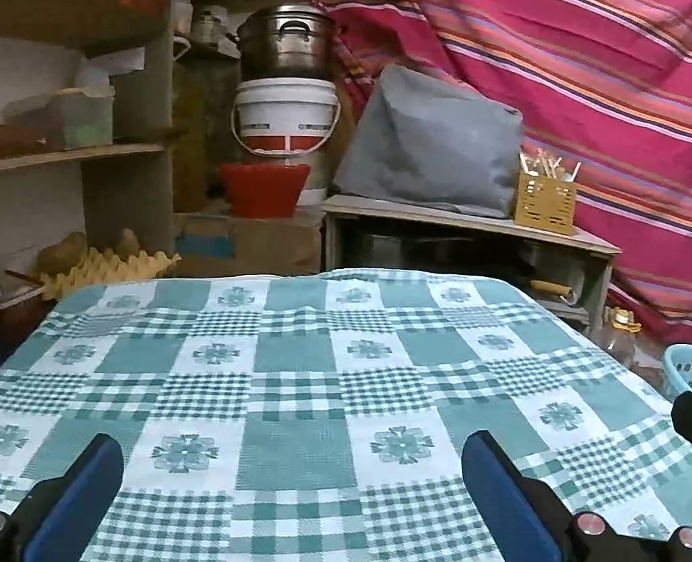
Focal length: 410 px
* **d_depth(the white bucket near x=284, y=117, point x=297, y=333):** 60.7 cm
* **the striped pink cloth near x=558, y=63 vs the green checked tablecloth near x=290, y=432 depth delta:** 79.7 cm
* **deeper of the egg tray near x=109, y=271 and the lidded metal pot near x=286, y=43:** the lidded metal pot
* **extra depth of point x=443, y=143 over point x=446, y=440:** 68.4 cm
